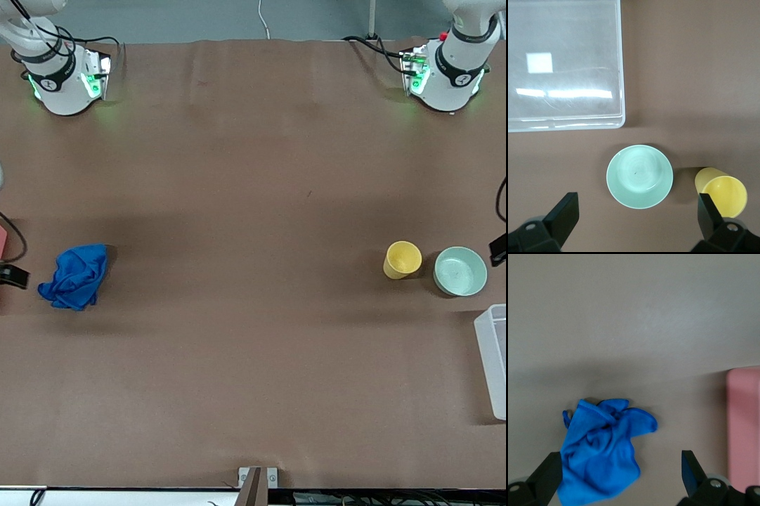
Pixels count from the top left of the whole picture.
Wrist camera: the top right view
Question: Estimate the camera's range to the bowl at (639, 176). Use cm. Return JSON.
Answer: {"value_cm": 40}

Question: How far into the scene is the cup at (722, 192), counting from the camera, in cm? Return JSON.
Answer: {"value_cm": 38}

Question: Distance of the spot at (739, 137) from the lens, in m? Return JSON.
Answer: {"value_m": 0.39}

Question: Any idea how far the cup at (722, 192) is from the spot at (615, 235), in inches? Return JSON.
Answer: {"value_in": 9}

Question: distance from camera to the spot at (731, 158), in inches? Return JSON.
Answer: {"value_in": 16}

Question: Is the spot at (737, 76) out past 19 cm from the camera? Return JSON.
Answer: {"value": true}

